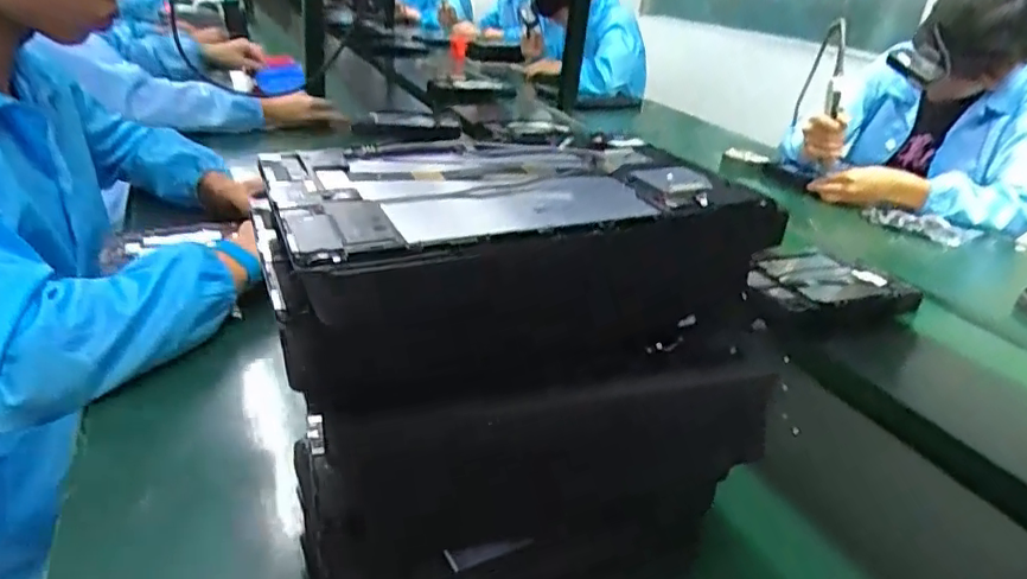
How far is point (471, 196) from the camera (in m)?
0.341
